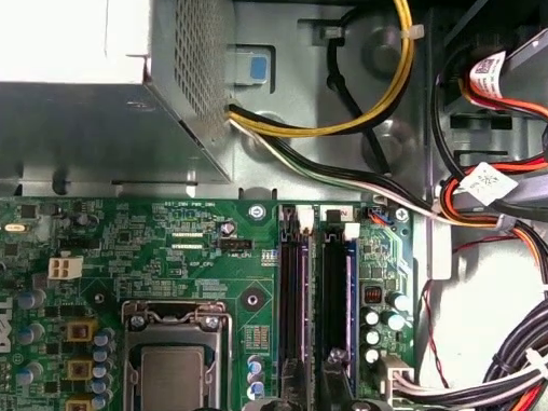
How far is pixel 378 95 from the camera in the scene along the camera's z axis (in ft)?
0.751

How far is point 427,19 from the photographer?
0.227 meters

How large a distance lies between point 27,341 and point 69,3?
179 mm

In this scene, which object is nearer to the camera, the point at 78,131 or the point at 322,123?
the point at 78,131

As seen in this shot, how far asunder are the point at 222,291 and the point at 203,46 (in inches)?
4.77

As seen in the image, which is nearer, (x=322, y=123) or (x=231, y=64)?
(x=231, y=64)

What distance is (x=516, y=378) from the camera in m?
0.157

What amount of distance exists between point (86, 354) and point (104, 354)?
0.014 metres

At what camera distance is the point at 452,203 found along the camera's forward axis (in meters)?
0.193

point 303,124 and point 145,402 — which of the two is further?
point 303,124

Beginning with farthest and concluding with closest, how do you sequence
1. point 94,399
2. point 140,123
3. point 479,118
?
point 479,118, point 94,399, point 140,123

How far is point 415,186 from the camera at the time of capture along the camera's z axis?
22.6cm

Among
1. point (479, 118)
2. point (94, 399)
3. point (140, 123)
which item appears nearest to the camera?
point (140, 123)

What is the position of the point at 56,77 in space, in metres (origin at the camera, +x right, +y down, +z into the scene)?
(-0.037, -0.022, 0.074)

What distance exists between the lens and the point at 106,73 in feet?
0.243

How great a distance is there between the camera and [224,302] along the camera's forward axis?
21.1 centimetres

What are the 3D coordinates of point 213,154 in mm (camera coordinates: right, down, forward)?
(-22, -18, 154)

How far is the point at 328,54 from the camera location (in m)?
0.230

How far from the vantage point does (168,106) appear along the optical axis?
90 mm

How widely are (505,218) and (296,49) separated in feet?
0.445

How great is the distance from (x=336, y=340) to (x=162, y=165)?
0.108 metres

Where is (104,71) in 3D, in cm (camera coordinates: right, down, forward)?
(-2.9, -2.3, 7.4)

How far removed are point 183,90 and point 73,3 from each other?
0.032 m
